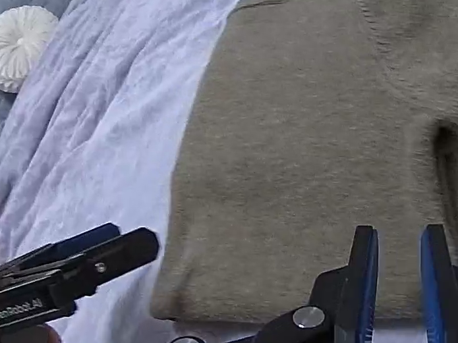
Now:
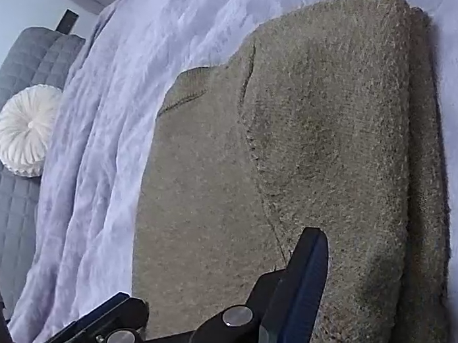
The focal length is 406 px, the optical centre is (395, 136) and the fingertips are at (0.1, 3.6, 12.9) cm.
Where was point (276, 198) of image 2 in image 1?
[384, 45]
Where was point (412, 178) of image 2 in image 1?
out of view
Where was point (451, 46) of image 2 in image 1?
out of view
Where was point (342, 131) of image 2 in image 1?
[441, 15]
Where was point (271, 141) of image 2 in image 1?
[382, 13]
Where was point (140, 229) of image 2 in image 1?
[210, 81]
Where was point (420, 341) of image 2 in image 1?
out of view
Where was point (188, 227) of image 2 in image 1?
[278, 71]
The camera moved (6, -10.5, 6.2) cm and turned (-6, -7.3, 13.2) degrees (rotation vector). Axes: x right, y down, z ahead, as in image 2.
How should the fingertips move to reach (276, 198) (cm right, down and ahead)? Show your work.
Same point in image 1: (384, 45)
Lens distortion: small
Corrected for the turn = (384, 45) rotated by (6, 7.3, -13.2) degrees = (410, -2)
Parallax in y = -2 - 198 = -200 px
Pixels from centre = -2 - 136 = -138 px
Depth = (focal length * move down - pixels from centre * move ahead) / parallax = (406 * (-10.5) - (-138) * 6.2) / (-200) = (-4263 - (-855.6)) / (-200) = -3407.4 / (-200) = 17.0 cm
Right of the camera ≈ -5.2 cm
Down from the camera ≈ 2.7 cm
Offset = (right, down, depth) - fingertips = (-5.2, 2.7, 17.0) - (0.1, 3.6, 12.9) = (-5.3, -0.9, 4.1) cm
Between the fingers? no
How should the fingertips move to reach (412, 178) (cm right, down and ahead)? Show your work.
Same point in image 1: out of view, so can't triangulate
Depth ≈ 15.1 cm
Right of the camera = (x - centre x) * depth / focal length = (412 - 395) * 15.1 / 406 = 0.6 cm
Down from the camera = (y - centre y) * depth / focal length = (178 - 136) * 15.1 / 406 = 1.6 cm
Offset = (right, down, depth) - fingertips = (0.6, 1.6, 15.1) - (0.1, 3.6, 12.9) = (0.5, -2.0, 2.2) cm
Between the fingers? no
